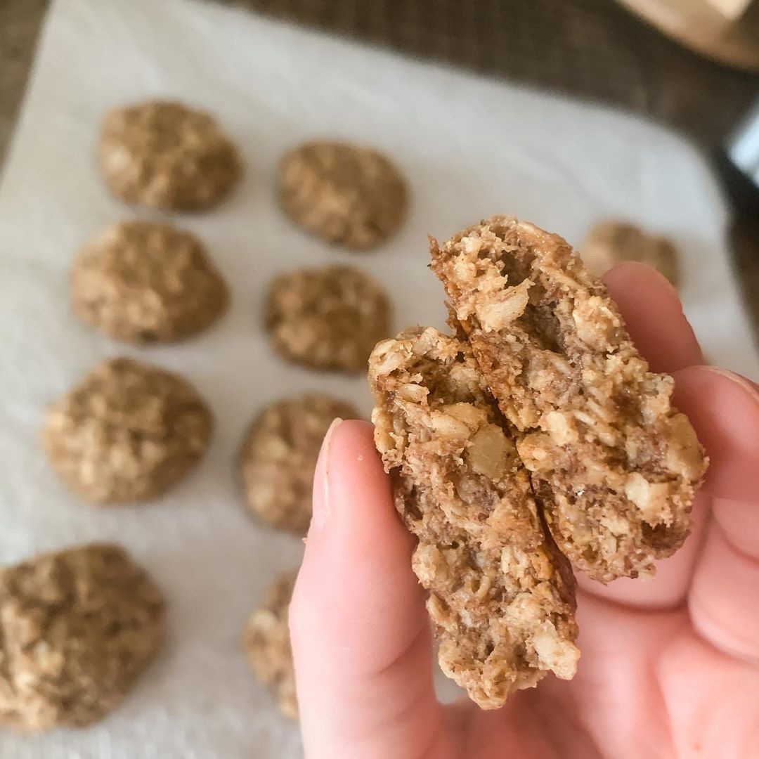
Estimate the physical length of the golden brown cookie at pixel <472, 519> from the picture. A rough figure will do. 6 cm
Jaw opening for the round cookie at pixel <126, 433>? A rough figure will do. 4 cm
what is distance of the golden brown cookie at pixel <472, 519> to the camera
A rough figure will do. 20 cm
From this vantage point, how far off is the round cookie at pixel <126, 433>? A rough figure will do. 31 cm
